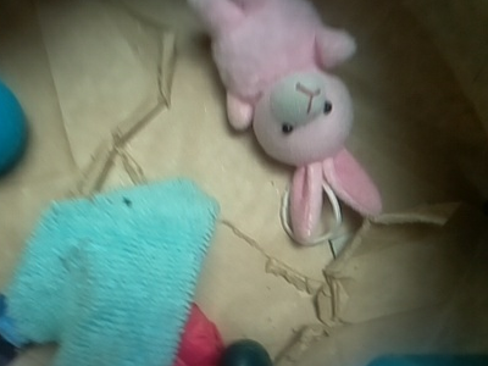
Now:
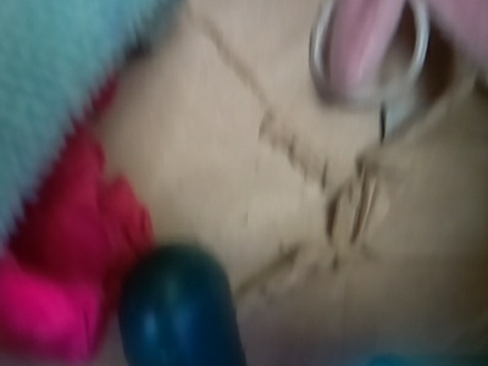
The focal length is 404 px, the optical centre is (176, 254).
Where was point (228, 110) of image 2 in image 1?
[246, 263]
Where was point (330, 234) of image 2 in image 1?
[319, 317]
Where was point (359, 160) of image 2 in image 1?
[324, 272]
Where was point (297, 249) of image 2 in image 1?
[302, 329]
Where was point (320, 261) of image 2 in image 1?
[316, 333]
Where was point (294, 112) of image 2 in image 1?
[281, 256]
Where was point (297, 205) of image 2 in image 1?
[296, 304]
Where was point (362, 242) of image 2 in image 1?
[338, 316]
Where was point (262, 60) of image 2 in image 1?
[258, 233]
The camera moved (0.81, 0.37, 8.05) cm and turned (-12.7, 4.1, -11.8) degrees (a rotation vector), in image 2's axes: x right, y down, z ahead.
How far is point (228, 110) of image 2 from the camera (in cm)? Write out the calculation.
Same point in image 1: (246, 263)
Lens distortion: small
Without the rotation = (246, 263) rotated by (12.7, -4.1, 11.8) degrees = (223, 185)
Parallax in y = 185 - 110 = 75 px
Pixels from centre = 185 - 254 = -69 px
Depth = (focal length * move down - pixels from centre * move ahead) / parallax = (404 * 0.37 - (-69) * 8.05) / 75 = (149.48 - (-555.45)) / 75 = 704.93 / 75 = 9.4 cm
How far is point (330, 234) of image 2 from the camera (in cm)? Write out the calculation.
Same point in image 1: (319, 317)
Lens distortion: small
Without the rotation = (319, 317) rotated by (12.7, -4.1, 11.8) degrees = (279, 251)
Parallax in x = 279 - 330 = -51 px
Pixels from centre = 279 - 176 = 103 px
Depth = (focal length * move right - pixels from centre * move ahead) / parallax = (404 * 0.81 - 103 * 8.05) / (-51) = (327.24 - 829.15) / (-51) = -501.91 / (-51) = 9.8 cm
